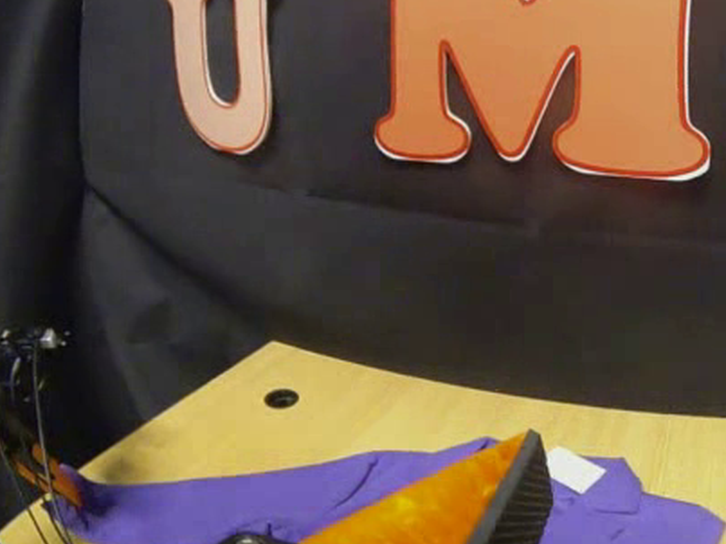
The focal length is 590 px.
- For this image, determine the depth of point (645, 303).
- 55.2 cm
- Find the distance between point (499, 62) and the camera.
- 49.4 cm
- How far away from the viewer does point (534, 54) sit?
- 47.0 cm
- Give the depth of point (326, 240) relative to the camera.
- 76.4 cm
